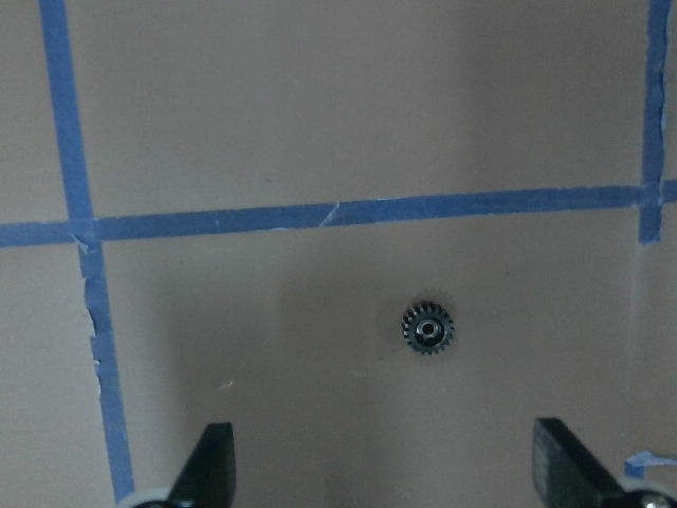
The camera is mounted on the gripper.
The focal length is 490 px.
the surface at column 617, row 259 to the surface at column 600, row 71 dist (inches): 3.2
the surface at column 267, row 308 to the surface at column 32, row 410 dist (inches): 4.6
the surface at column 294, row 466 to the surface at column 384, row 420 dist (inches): 1.9
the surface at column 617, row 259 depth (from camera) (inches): 8.5
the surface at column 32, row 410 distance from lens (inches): 8.6
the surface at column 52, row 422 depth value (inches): 8.7
